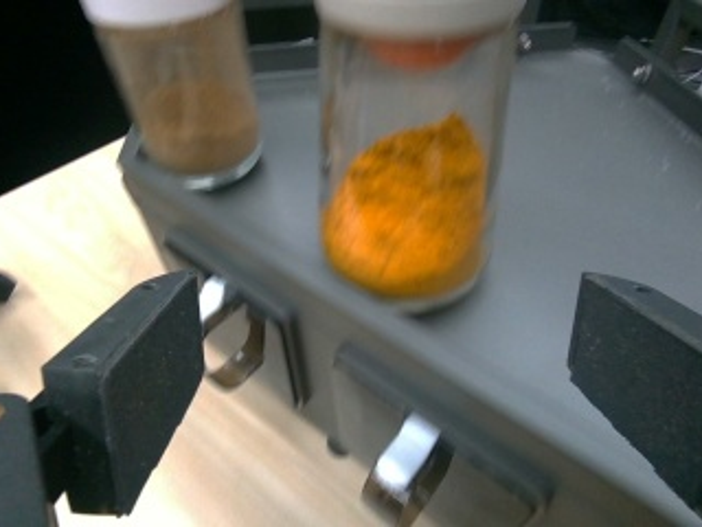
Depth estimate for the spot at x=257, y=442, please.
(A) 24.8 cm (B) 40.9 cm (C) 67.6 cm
A
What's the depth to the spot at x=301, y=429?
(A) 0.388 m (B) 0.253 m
B
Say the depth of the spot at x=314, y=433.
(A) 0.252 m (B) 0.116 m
A
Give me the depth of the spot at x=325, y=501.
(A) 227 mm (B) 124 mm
A
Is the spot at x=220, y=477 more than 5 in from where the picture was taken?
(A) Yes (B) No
A
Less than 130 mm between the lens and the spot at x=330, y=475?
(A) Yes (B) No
B
